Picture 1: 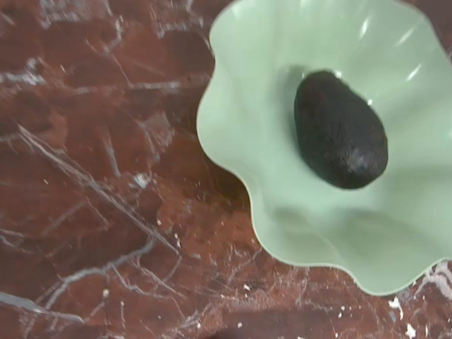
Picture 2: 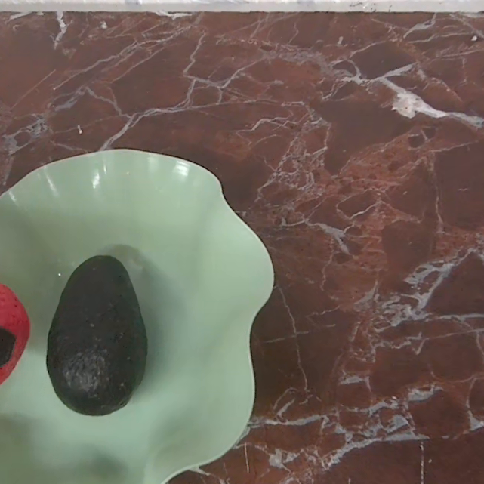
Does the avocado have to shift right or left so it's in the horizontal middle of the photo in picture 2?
Right

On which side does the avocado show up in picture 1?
Right

